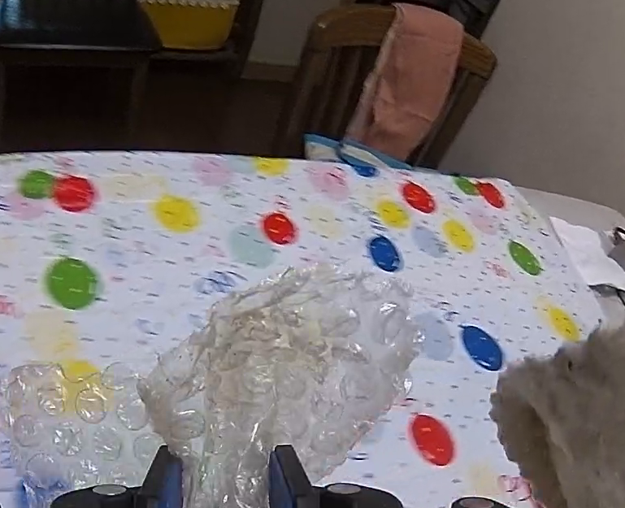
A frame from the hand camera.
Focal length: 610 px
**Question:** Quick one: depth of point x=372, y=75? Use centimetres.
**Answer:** I'd estimate 112.4 cm.

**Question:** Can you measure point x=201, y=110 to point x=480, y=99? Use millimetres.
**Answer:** They're about 1036 mm apart.

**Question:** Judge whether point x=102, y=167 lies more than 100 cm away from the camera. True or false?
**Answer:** false

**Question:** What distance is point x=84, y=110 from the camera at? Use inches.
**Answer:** Somewhere near 67.9 in.

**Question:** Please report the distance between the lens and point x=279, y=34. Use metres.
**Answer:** Close to 2.137 m.

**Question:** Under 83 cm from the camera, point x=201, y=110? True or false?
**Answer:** false

